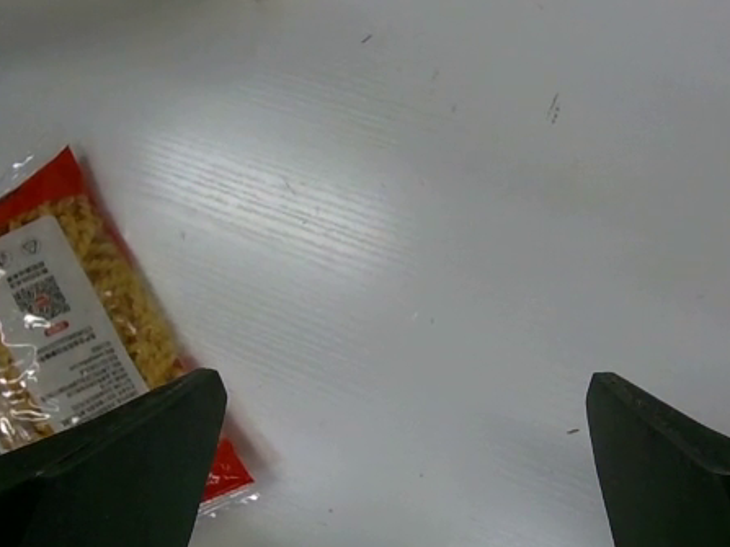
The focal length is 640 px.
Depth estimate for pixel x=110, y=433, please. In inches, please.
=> Around 4.1 inches.
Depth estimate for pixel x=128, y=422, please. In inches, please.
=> Around 4.3 inches.
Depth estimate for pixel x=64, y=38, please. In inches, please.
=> Around 16.5 inches.
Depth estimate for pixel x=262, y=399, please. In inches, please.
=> Around 15.1 inches.
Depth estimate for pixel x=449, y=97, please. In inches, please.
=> Around 14.6 inches.
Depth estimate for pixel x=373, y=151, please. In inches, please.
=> Around 14.9 inches.
